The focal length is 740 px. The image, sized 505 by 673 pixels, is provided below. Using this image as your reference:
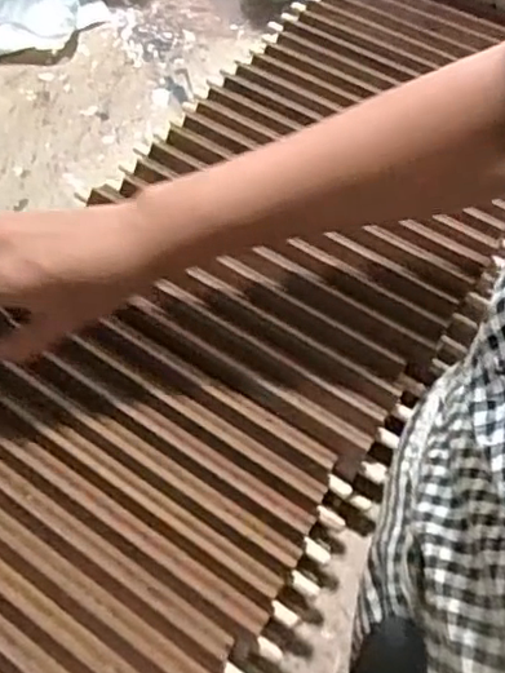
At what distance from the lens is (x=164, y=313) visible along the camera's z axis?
19.57 inches

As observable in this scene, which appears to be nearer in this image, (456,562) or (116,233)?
(456,562)

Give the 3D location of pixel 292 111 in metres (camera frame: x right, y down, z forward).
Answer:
(0.033, -0.185, 0.595)

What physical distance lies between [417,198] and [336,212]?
0.157 ft

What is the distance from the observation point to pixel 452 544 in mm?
329

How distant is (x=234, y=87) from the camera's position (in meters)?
0.604

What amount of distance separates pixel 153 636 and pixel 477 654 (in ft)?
0.616

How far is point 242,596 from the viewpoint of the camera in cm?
42.5

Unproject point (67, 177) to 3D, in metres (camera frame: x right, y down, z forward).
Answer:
(-0.155, -0.133, 0.609)

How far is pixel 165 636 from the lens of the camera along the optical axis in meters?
0.417

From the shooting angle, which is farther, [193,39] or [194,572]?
[193,39]

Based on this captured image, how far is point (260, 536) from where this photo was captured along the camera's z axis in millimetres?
438

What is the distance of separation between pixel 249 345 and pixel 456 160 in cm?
17.6

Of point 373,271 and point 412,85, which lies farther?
point 373,271

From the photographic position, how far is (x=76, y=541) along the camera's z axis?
434 millimetres

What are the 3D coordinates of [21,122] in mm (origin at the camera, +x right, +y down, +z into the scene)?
(-206, -191, 637)

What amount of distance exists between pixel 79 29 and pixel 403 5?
31.2 cm

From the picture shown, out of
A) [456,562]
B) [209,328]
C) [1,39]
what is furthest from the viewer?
[1,39]

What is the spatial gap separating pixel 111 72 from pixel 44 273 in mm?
330

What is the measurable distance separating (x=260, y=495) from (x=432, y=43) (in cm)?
41.9

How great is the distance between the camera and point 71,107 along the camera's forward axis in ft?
2.116

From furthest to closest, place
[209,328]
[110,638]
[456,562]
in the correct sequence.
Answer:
1. [209,328]
2. [110,638]
3. [456,562]

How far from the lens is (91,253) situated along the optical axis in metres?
0.422
